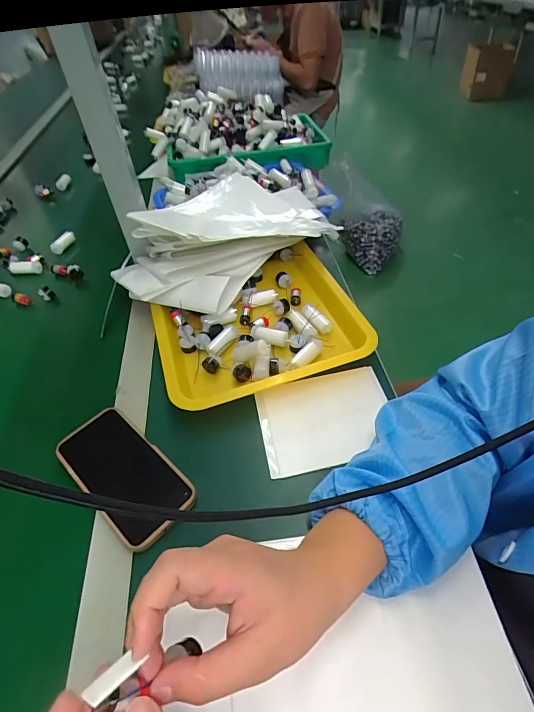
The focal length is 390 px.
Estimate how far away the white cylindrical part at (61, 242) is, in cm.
74.5
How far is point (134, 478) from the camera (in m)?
0.394
